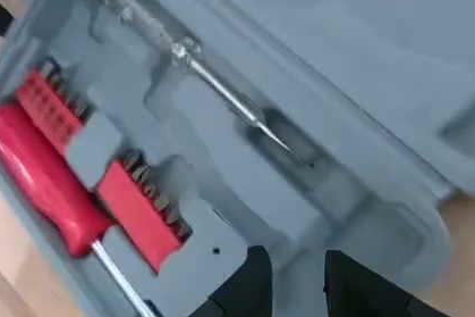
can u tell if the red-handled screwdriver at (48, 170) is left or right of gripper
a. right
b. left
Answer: b. left
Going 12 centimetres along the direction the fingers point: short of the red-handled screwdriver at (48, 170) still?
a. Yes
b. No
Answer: b. No
